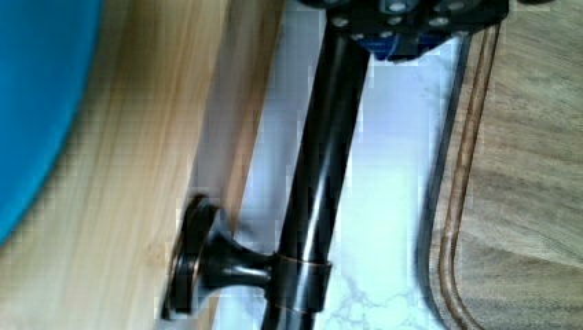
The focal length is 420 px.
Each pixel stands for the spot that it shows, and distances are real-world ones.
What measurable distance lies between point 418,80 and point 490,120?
0.047 metres

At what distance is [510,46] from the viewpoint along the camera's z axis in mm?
248

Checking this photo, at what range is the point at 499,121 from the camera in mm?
246

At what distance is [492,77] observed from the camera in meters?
0.247

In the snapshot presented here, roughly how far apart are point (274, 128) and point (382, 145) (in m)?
0.065

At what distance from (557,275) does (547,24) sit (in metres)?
0.145

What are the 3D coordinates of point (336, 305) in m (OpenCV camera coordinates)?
(0.022, 0.083, 0.241)

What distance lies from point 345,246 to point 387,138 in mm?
68

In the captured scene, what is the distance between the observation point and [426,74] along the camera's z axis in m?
0.254

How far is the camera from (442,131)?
0.253 meters

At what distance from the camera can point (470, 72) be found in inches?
9.72

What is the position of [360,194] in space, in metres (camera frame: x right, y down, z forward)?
(0.037, 0.020, 0.247)

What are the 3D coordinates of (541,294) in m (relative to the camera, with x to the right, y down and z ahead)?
(0.135, 0.075, 0.237)

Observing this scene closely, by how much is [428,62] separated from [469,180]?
0.074 m

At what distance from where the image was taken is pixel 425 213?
9.74 inches

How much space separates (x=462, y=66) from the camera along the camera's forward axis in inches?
9.88

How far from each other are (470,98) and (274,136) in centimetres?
11.6

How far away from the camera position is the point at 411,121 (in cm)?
25.2
